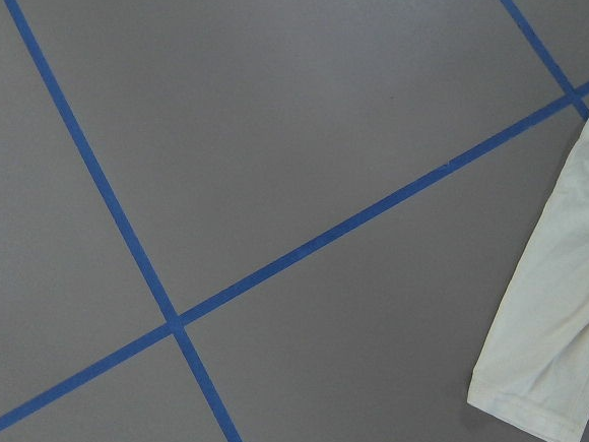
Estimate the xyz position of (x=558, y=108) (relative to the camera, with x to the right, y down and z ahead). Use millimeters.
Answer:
(234, -100, 415)

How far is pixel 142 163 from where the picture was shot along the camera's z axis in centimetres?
40.8

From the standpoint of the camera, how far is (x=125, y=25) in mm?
429

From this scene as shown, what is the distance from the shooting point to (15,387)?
378 millimetres

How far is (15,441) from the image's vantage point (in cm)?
37.2

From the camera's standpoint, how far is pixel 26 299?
39.0 cm

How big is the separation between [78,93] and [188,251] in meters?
0.173

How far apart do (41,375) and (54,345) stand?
24mm

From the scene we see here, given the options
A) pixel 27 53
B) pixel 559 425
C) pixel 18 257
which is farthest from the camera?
pixel 27 53

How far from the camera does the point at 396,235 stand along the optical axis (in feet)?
1.302

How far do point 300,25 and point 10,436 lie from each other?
418 millimetres

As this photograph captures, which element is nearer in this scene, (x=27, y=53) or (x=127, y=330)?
(x=127, y=330)

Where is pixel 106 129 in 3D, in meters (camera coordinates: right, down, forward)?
(-0.164, -0.080, 0.413)

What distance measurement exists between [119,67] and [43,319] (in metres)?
0.225

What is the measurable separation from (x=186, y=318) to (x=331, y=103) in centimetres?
22.2

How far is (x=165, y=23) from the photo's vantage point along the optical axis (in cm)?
42.9

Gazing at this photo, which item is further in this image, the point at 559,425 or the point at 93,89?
the point at 93,89

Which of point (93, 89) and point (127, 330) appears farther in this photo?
point (93, 89)

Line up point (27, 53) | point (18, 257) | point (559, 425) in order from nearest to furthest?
point (559, 425) < point (18, 257) < point (27, 53)

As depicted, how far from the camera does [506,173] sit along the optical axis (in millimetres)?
405

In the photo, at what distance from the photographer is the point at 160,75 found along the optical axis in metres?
0.421

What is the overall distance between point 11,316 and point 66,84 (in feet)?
0.666

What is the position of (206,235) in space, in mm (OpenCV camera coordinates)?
(-74, 12, 397)
